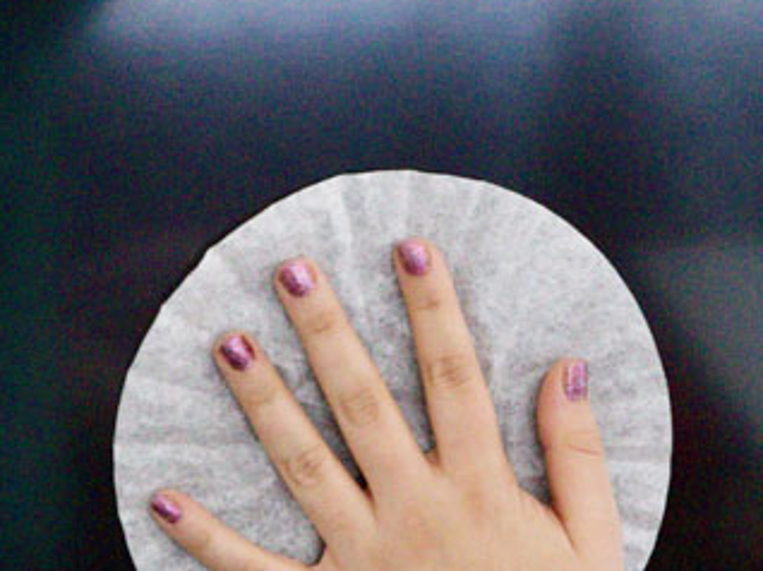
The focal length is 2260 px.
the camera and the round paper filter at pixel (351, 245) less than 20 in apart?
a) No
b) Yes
a
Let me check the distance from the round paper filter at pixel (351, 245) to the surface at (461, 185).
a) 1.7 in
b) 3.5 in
a
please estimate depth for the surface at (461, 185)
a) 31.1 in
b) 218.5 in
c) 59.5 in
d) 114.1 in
a
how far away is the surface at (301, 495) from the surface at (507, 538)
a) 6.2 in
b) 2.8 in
b
